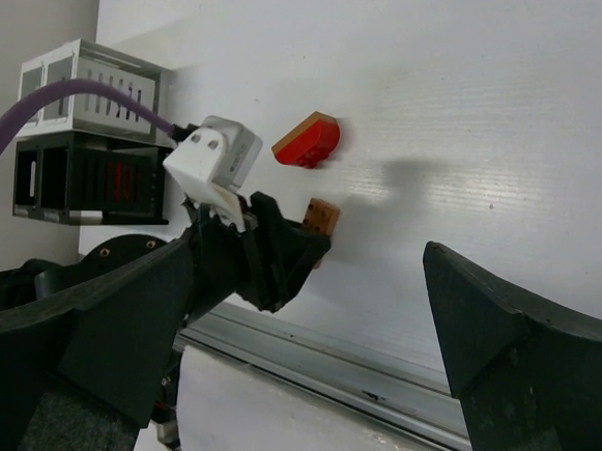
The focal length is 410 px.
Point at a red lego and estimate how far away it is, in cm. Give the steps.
Position in the image: (309, 144)
Edges: (284, 164), (336, 122)
Size in the image = sqrt((336 - 284)**2 + (164 - 122)**2) = 67 px
Actual size ~ 6.3 cm
Distance = focal length * actual size / size in the image = 410 * 6.3 / 67 = 38.6 cm
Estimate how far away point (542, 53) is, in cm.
29.1
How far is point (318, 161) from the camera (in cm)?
40.7
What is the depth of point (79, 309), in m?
0.08
